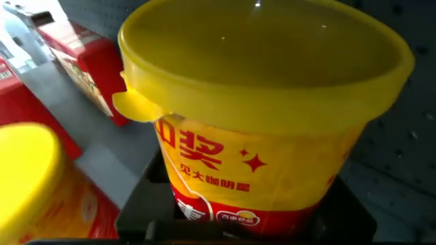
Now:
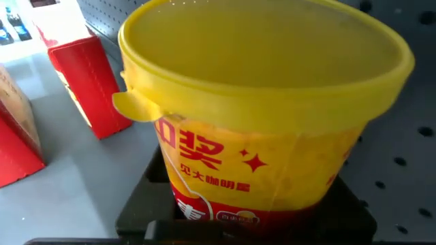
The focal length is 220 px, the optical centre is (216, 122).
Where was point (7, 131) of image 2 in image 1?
[52, 125]
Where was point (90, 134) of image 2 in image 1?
[110, 124]
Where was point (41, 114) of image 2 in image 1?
[61, 117]
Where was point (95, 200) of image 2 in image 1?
[130, 170]
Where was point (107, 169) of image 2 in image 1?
[132, 147]
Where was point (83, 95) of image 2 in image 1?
[105, 90]
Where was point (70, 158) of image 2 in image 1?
[99, 145]
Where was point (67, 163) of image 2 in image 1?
[98, 149]
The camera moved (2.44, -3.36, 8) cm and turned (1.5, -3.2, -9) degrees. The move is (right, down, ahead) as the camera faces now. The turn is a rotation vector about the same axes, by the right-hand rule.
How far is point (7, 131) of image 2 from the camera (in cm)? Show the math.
In image 1: (52, 125)
Lens distortion: small
With the camera's turn undone = (52, 125) rotated by (-1.5, 3.2, 9) degrees = (71, 107)
Disparity in x = 71 - 7 = 64 px
Pixels from centre = 71 - 216 = -145 px
Depth = (focal length * move right - pixels from centre * move ahead) / disparity = (220 * 2.44 - (-145) * 8) / 64 = (536.8 - (-1160)) / 64 = 1696.8 / 64 = 26.5 cm
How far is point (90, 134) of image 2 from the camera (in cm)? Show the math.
In image 1: (110, 124)
Lens distortion: small
With the camera's turn undone = (110, 124) rotated by (-1.5, 3.2, 9) degrees = (125, 114)
Disparity in x = 125 - 90 = 35 px
Pixels from centre = 125 - 216 = -91 px
Depth = (focal length * move right - pixels from centre * move ahead) / disparity = (220 * 2.44 - (-91) * 8) / 35 = (536.8 - (-728)) / 35 = 1264.8 / 35 = 36.1 cm
